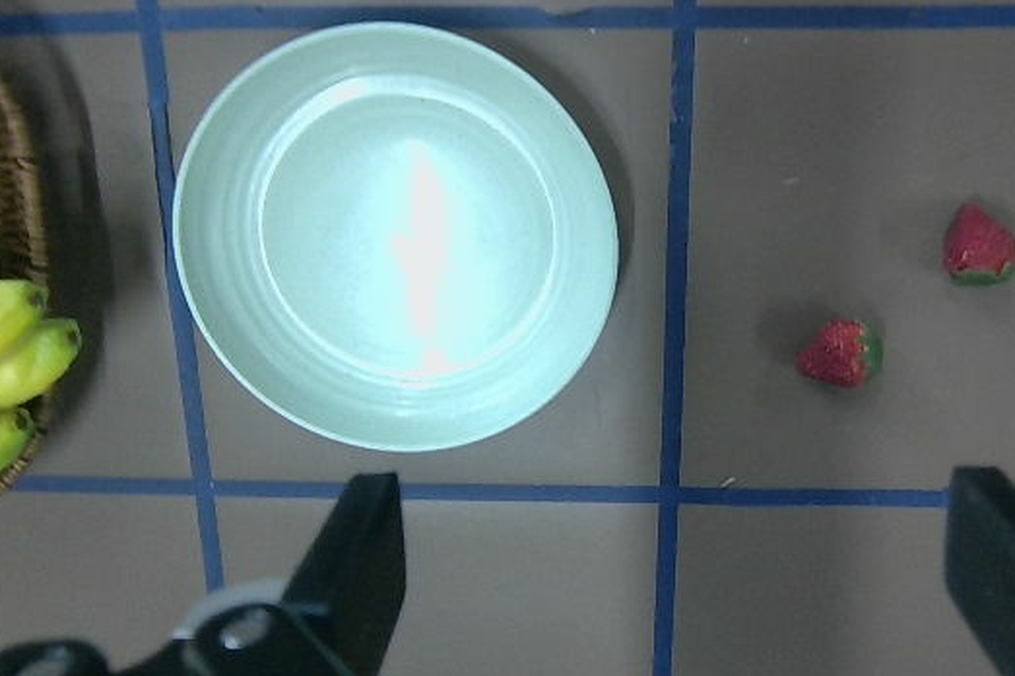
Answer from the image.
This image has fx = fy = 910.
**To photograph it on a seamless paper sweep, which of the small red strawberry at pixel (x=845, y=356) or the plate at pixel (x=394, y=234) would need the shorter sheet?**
the small red strawberry

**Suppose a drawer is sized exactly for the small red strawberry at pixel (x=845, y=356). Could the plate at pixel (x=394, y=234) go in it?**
no

